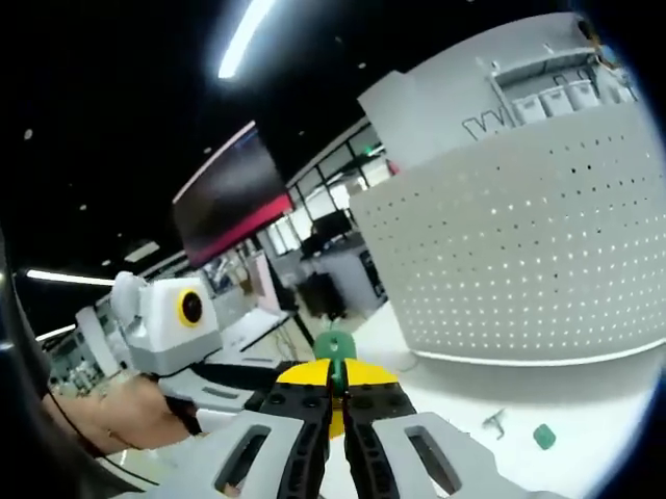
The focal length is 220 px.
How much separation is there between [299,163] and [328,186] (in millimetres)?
823

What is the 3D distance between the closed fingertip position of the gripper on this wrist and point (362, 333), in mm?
548

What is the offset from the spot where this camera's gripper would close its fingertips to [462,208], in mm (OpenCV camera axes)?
(156, -120, 128)

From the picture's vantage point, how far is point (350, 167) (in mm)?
4037

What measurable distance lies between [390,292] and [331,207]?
4570 millimetres

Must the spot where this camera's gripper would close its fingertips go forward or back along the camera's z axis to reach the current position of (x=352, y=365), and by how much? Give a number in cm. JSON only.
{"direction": "back", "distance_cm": 3.0}

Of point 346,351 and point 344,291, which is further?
point 344,291

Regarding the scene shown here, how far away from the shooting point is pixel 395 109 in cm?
229.0

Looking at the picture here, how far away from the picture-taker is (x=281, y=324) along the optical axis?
73.0 cm

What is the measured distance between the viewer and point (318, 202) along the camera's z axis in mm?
5013

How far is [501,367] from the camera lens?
279mm

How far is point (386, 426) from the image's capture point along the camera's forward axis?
0.164ft

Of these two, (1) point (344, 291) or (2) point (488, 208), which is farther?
(1) point (344, 291)

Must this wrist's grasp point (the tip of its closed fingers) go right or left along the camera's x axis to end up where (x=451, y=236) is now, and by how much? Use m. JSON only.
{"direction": "right", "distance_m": 0.151}

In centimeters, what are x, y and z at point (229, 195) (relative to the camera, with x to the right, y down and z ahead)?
(-37.0, -21.0, 67.3)

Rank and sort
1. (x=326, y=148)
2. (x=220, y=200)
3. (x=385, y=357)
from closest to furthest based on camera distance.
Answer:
(x=385, y=357), (x=220, y=200), (x=326, y=148)

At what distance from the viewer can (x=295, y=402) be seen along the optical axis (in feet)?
0.208

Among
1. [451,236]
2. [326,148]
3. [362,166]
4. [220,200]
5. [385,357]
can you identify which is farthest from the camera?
[326,148]

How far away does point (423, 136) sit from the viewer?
2.261 m

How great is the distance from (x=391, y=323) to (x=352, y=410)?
0.598 m

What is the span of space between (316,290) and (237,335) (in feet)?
5.976

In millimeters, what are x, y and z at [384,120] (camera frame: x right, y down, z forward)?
(622, -1804, 2452)

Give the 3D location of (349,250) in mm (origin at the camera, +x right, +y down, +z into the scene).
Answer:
(136, -80, 2505)

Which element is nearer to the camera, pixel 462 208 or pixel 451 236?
pixel 462 208

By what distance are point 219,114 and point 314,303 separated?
2571 mm

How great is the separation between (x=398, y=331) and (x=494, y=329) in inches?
12.42

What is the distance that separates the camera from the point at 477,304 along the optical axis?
0.959 ft
